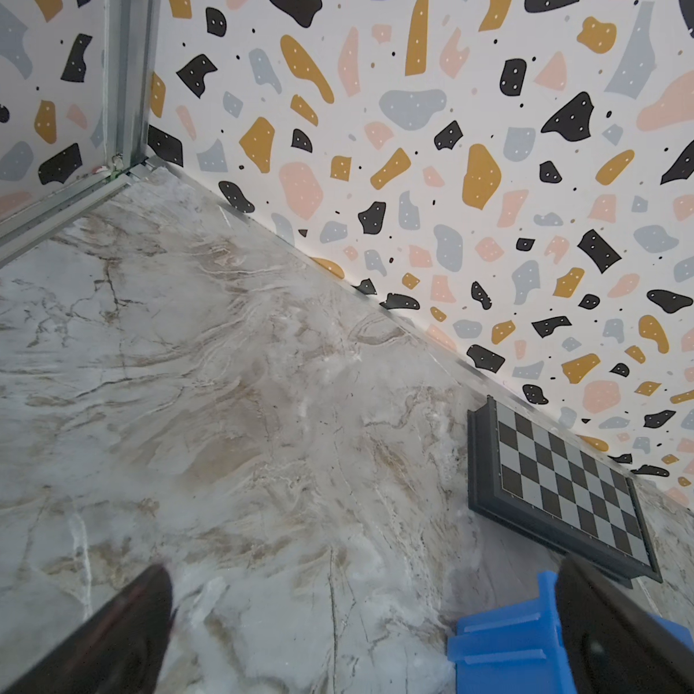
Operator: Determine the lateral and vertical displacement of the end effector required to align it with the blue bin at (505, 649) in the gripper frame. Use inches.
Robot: 4.1 in to the right and 8.0 in down, then it's aligned.
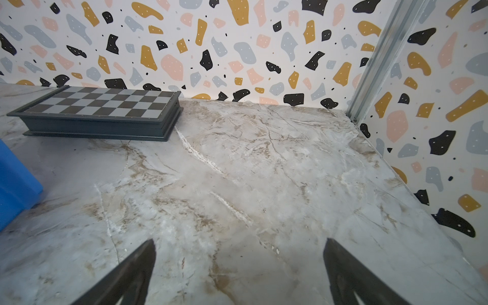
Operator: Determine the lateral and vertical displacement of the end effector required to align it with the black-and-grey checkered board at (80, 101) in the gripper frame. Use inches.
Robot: 11.8 in to the left and 0.8 in up, then it's aligned.
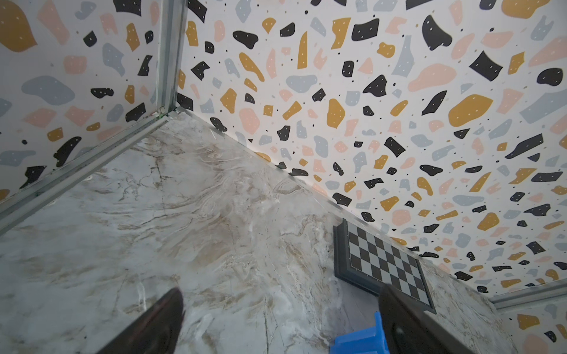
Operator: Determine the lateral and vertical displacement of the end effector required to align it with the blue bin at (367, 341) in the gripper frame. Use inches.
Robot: 4.6 in to the right and 8.0 in down, then it's aligned.
